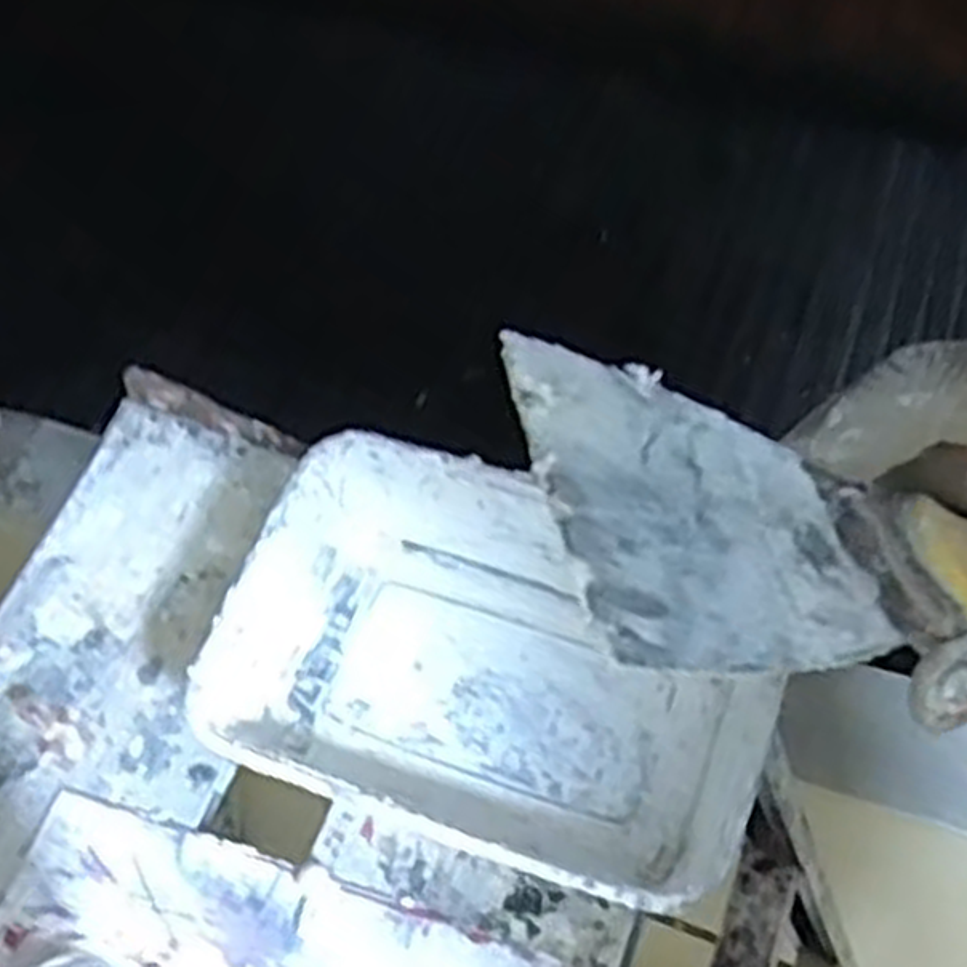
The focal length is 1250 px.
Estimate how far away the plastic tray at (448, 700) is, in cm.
39.8
